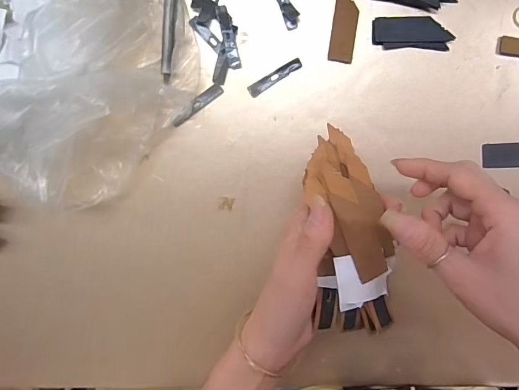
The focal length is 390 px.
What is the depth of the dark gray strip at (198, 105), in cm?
34.3
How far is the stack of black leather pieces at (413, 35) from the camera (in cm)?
35.3
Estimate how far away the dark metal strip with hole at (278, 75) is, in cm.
34.9
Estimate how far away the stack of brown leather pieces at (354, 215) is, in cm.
28.2
